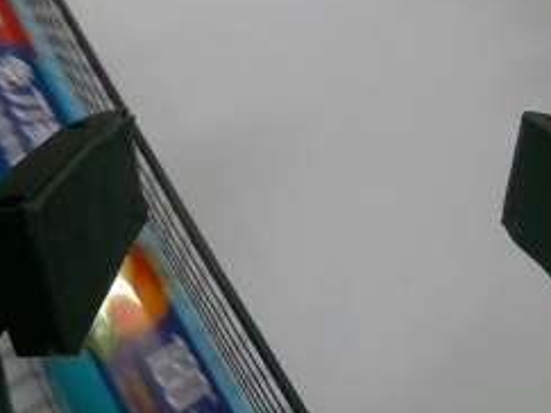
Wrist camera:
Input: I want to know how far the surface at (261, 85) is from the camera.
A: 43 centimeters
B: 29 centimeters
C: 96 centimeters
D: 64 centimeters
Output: B
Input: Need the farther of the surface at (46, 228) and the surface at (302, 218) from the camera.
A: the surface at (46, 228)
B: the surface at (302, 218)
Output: B
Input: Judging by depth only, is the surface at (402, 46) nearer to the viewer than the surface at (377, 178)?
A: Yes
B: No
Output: B
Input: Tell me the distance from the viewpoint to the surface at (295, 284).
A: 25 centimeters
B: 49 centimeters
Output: A
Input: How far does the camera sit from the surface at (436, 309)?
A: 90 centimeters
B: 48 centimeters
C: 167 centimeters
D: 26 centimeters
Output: D
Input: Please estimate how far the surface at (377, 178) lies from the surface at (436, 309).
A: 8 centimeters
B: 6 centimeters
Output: A
